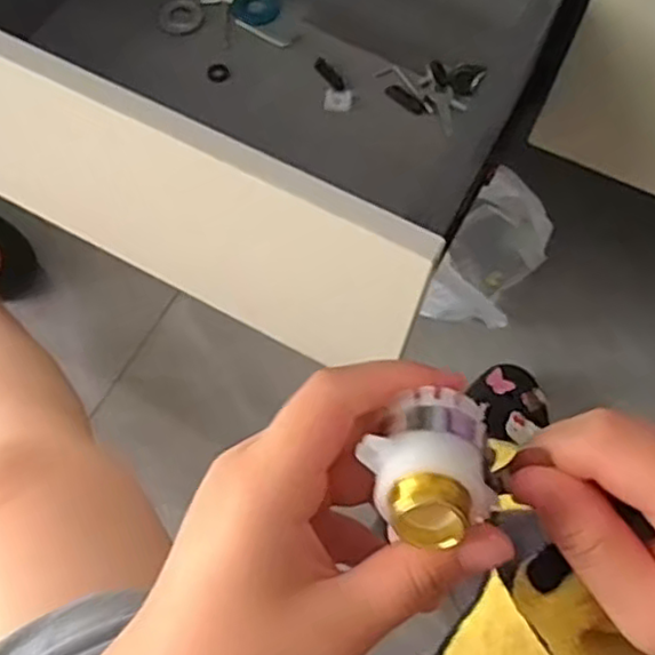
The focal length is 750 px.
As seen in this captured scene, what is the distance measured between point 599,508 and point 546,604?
0.041 m

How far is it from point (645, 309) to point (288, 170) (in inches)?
24.40

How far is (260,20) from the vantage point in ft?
2.339

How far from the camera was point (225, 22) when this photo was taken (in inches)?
27.85

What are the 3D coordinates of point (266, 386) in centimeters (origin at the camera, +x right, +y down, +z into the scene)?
(-6.7, 6.5, 82.6)

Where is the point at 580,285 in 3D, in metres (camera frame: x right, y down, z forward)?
(0.299, -0.050, 0.919)

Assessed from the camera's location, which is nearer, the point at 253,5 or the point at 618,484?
the point at 618,484

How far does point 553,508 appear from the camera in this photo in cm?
21.8

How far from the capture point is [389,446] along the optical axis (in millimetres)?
210

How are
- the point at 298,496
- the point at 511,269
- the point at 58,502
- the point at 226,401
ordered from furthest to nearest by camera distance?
the point at 511,269 > the point at 226,401 > the point at 58,502 > the point at 298,496

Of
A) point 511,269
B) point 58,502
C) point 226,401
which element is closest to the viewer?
point 58,502

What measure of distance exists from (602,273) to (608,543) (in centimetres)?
75.4

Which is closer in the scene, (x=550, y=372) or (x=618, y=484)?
(x=618, y=484)

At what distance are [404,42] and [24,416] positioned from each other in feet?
1.556

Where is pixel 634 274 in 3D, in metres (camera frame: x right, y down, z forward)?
(0.360, -0.062, 0.913)

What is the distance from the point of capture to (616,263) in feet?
3.001

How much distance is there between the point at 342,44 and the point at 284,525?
0.597 m

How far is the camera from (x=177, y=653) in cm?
20.4

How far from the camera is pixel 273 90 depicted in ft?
2.237

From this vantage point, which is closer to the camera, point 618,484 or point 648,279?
point 618,484

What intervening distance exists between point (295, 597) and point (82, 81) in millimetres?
364

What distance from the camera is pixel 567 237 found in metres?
0.914

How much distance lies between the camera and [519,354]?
93.1cm
